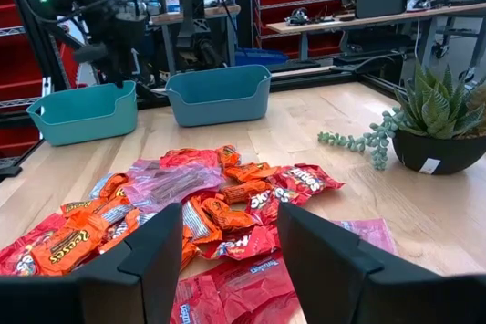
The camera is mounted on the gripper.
Question: With pixel x growing to the right, is the gripper's x-coordinate smaller or larger than the pink wrapper seen at (162,186)'s in the camera image?
Answer: larger

Question: Which of the candy seen at (11,261) or the orange wrapper seen at (233,220) would a right-to-left scan of the image pass over second?
Answer: the candy

Question: Would 'it's to the right of the candy seen at (11,261)' be a correct hint for locating the pink wrapper seen at (162,186) in this photo?
Answer: yes

